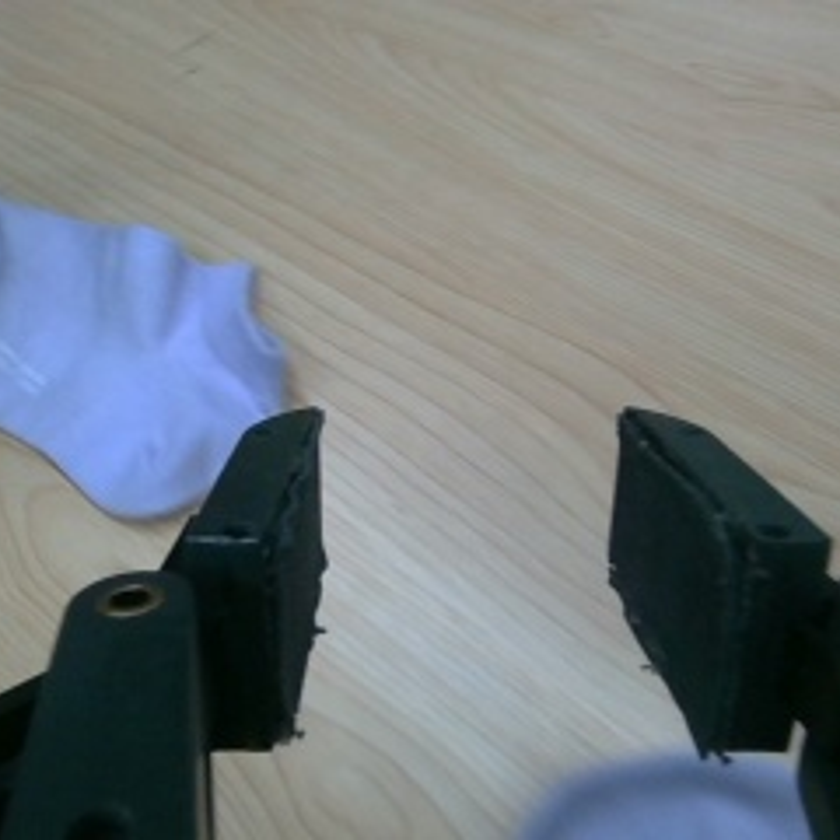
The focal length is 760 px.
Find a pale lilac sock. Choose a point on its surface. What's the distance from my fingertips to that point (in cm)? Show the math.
Where the fingertips would meet: pixel (464, 463), depth ≈ 11.2 cm
Pale lilac sock: pixel (89, 337), depth ≈ 24.6 cm
Ahead = object depth - fingertip depth = 24.6 - 11.2 = 13.4 cm
Right of the fingertips ≈ -11.1 cm
Down from the fingertips ≈ -3.3 cm
Total distance = √(ahead² + right² + down²) = √(13.4² + (-11.1)² + (-3.3)²) = 17.7 cm
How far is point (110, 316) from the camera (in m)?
0.248
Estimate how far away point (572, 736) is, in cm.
16.3
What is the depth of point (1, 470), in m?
0.226
